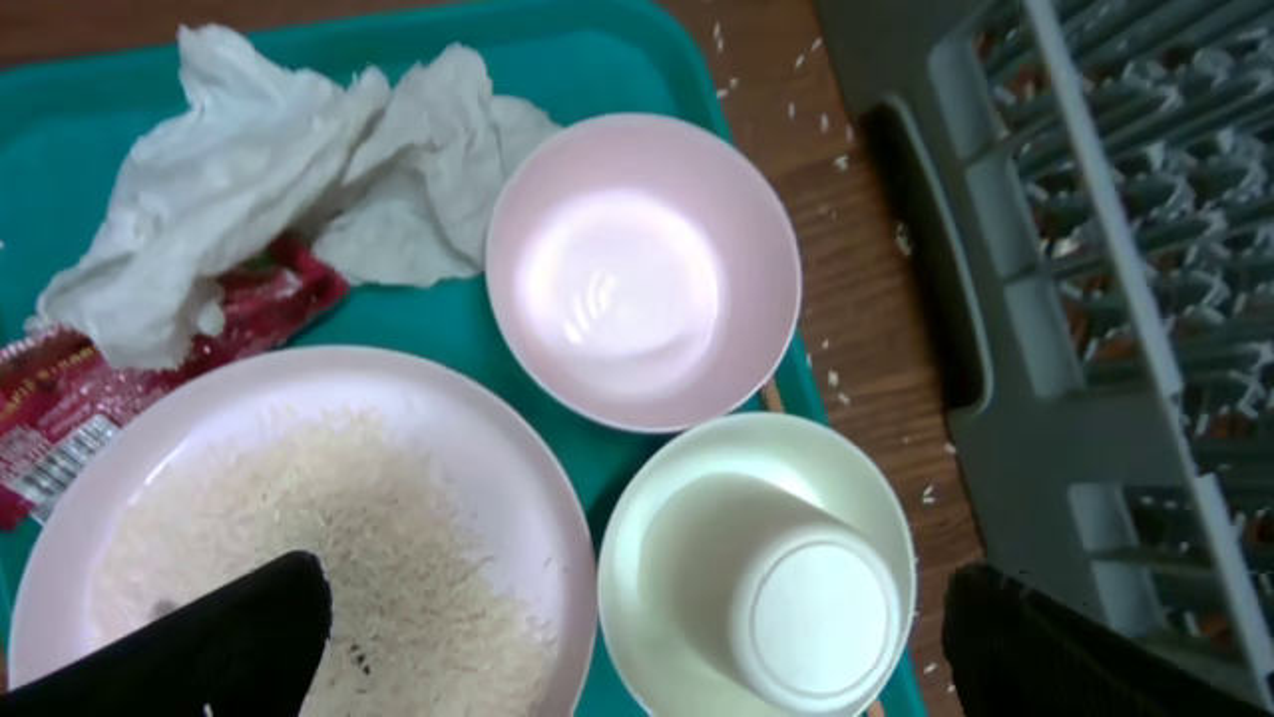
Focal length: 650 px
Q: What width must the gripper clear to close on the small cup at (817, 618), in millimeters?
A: About 58mm across.
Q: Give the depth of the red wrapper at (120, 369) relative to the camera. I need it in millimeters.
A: Its depth is about 198mm.
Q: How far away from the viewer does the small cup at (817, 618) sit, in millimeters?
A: Its depth is about 190mm.
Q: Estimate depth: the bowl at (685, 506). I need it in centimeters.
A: The camera is 22.5cm from the bowl at (685, 506).
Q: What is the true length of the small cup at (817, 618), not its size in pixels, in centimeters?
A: Looks like 8.5cm.
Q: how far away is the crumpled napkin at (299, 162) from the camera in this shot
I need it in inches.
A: About 8.3in from the camera.
